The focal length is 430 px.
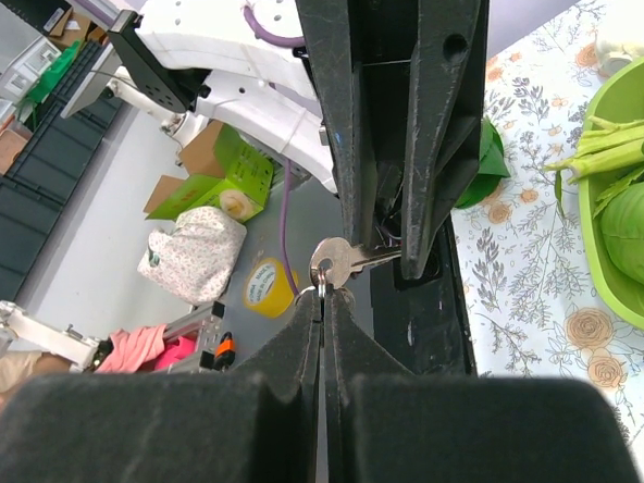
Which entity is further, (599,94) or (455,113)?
(599,94)

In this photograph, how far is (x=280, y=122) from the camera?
475 millimetres

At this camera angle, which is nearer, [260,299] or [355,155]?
[355,155]

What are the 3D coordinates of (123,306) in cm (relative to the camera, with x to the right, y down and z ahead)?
(-101.1, 32.9, 218.3)

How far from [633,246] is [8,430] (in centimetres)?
37.6

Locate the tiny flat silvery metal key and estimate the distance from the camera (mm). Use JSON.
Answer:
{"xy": [335, 260], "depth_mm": 152}

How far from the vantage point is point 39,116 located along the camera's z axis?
2.281 m

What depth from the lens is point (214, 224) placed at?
0.893 m

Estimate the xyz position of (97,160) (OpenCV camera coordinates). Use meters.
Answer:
(-1.267, -0.458, 2.415)

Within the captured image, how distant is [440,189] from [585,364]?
297 millimetres

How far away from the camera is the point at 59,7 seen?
81.2cm

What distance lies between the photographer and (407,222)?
0.148 metres

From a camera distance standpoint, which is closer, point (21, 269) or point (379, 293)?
point (379, 293)

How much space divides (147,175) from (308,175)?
198.5cm

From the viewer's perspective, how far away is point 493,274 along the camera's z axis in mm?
481

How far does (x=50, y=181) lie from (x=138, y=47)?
216.9 centimetres

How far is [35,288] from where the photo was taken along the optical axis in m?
1.963

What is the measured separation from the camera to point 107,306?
7.001 ft
